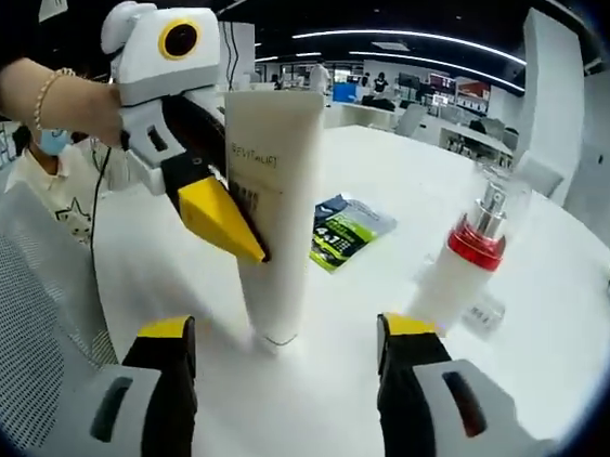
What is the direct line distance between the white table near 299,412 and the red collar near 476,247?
6.4 inches

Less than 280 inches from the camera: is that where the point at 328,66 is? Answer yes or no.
yes

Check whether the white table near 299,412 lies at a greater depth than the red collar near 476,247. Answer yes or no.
yes

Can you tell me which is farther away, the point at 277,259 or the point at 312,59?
the point at 312,59

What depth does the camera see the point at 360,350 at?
7.1 inches

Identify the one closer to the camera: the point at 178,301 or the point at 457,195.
the point at 178,301

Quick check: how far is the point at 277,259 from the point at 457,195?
20.4 inches

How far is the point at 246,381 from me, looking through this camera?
6.0 inches

